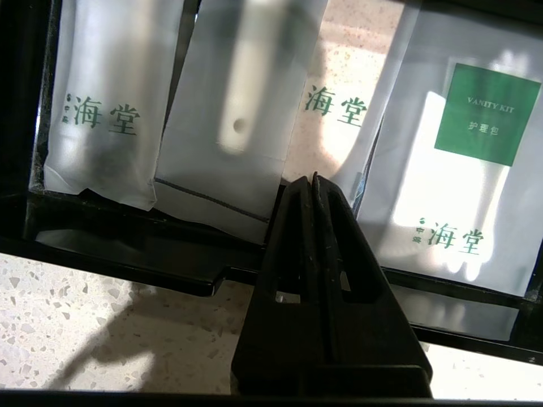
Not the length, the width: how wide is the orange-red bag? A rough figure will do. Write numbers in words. not in the image
Give the pixel coordinates of a green label. (487, 113)
